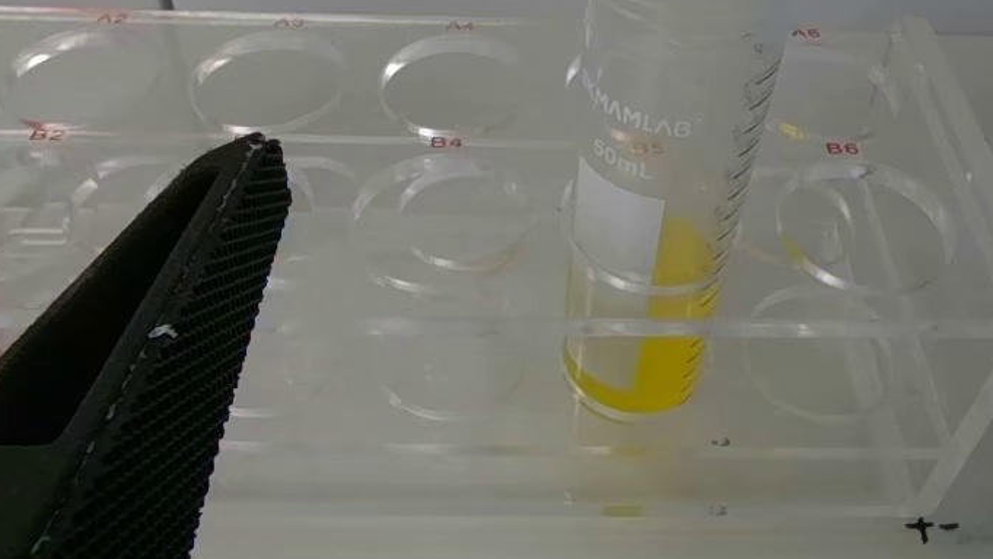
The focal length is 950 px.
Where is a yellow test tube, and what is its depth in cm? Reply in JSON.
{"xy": [670, 168], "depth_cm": 13.8}
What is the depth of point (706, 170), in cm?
13.8
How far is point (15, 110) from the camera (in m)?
0.20
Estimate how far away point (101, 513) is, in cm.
7.6
